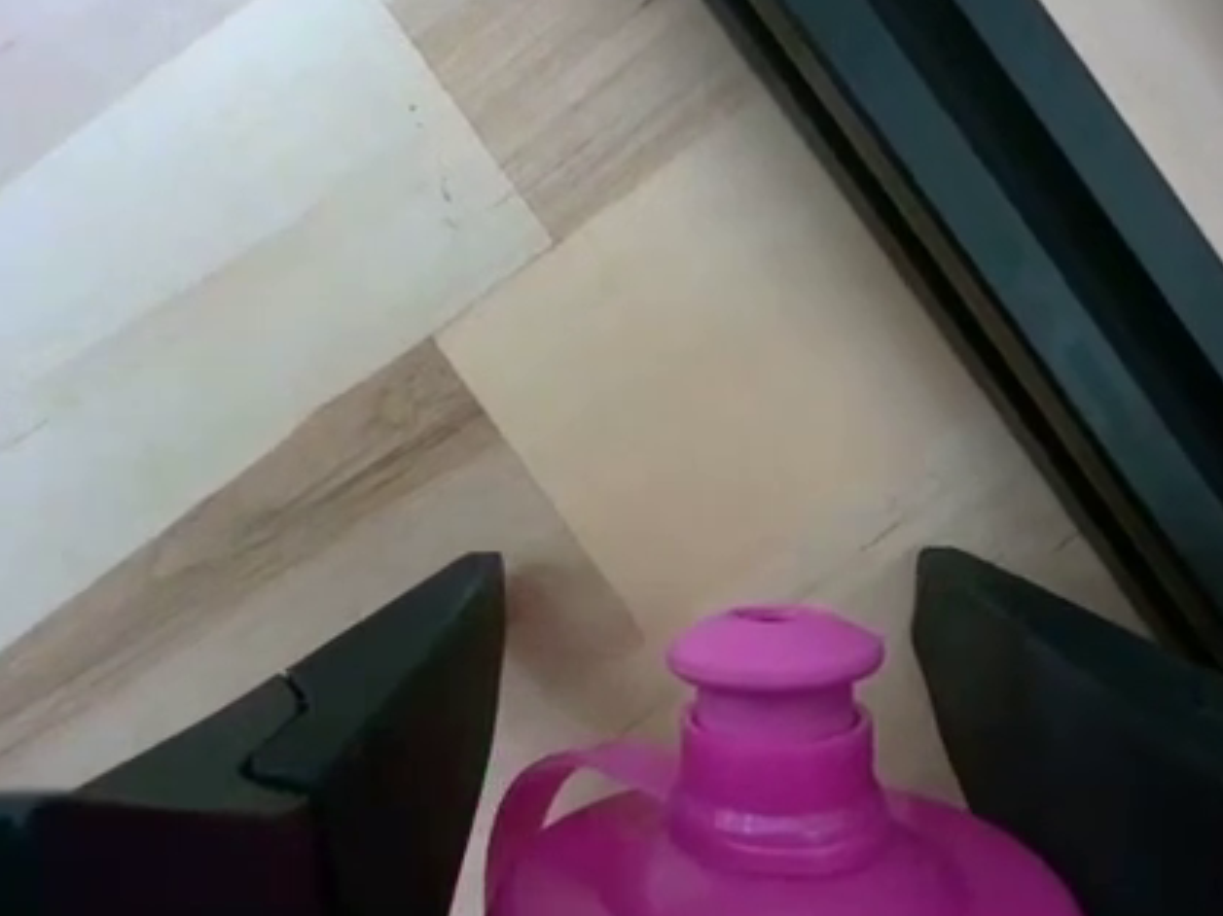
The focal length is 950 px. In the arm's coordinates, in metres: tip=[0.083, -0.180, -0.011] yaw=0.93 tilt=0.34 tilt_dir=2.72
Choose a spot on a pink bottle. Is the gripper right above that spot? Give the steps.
Pink bottle: pixel (766, 867)
Where the gripper would land: (731, 606)
Error right in the picture ≈ 0.002 m
Error up in the picture ≈ -0.010 m
Picture right, in the arm's axes = (cos(yaw), sin(yaw)) = (cos(0.93), sin(0.93)) = (0.598, 0.802)
Picture up, in the arm's axes = (-sin(yaw), cos(yaw)) = (-0.802, 0.598)
Move = error right × picture right + error up × picture up = 0.002 × (0.598, 0.802) + (-0.010) × (-0.802, 0.598) = (0.009, -0.004) m
Goal = tip + move = (0.083, -0.180) + (0.009, -0.004) = (0.092, -0.184) m
Length of the move = √(0.009² + (-0.004)²) = 0.010 m
Lined up (within 0.02 m)? 0.010 < 0.02, so yes
